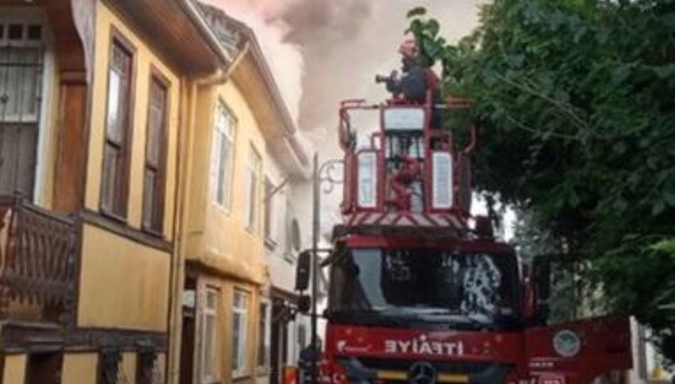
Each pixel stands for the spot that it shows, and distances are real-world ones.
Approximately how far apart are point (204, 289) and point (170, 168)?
108 inches

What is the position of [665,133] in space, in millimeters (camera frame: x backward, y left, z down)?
(-7496, -2442, -439)

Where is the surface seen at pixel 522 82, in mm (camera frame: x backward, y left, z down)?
(-8383, -1557, -932)

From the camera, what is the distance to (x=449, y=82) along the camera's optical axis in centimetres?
1045

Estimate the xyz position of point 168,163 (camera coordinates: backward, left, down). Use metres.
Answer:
(-13.57, 2.39, -0.40)

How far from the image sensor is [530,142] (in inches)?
404

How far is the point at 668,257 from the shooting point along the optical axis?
7.47 metres

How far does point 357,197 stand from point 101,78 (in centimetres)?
345

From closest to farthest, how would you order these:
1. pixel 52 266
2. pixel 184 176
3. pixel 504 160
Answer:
pixel 52 266 < pixel 504 160 < pixel 184 176

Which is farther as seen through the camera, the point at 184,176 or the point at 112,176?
the point at 184,176

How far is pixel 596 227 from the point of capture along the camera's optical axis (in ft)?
29.1

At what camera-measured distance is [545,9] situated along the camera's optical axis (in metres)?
8.58

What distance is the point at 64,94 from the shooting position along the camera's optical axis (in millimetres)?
10174

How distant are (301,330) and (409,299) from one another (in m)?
18.5

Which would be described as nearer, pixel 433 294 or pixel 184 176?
pixel 433 294

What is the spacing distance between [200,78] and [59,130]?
4506 mm

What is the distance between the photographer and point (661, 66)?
7.44m

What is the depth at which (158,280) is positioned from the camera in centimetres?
1309

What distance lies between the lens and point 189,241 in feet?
47.0

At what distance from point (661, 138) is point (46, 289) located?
217 inches

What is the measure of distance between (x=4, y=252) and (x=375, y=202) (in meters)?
5.10

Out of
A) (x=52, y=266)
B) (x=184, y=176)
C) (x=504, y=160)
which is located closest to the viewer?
(x=52, y=266)
